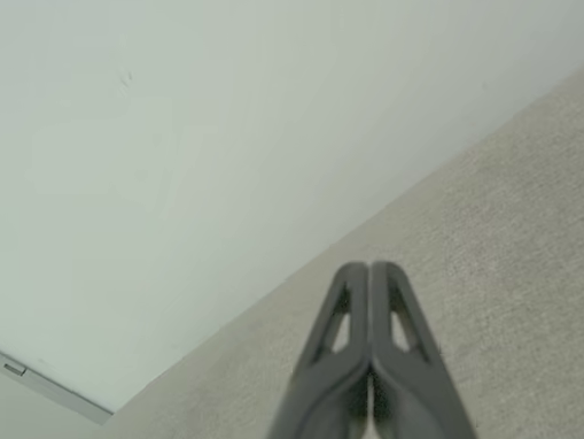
How much further from the lens than the spot at (523, 202) is the spot at (491, 84), in millimetres? Reply in plain English.
Relative to the spot at (523, 202), the spot at (491, 84) is further back by 287 mm.
Does the spot at (212, 431) lie farther from the camera than the spot at (90, 97)? Return a boolean.
false
Give me the range from the camera to the spot at (337, 15). In millimetres, please. Reply in plain English.
The spot at (337, 15) has a depth from the camera of 609 mm.
Please tell me the depth of the spot at (4, 145) as seen from the camera. In millimetres, please. Reply in plain English.
The spot at (4, 145) lies at roughly 795 mm from the camera.
